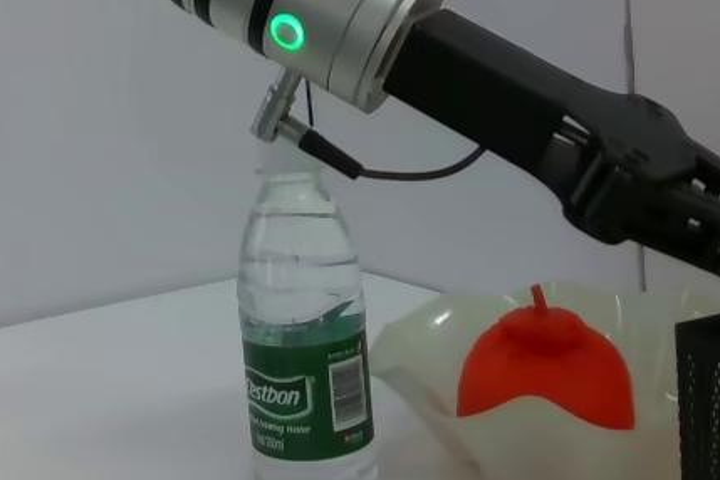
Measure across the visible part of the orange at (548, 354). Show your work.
Actual size: about 7.3 cm
Endpoints: (473, 348), (625, 362)
Size in pixels = sqrt((625 - 473)^2 + (362 - 348)^2) = 153 px
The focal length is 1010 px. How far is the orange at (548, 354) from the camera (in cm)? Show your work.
Depth = focal length * actual size / size in pixels = 1010 * 7.3 / 153 = 48.2 cm
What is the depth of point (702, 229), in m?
0.357
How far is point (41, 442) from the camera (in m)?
0.587
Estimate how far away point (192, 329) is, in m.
0.801
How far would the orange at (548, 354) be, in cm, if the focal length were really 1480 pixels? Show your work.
Depth = focal length * actual size / size in pixels = 1480 * 7.3 / 153 = 70.6 cm
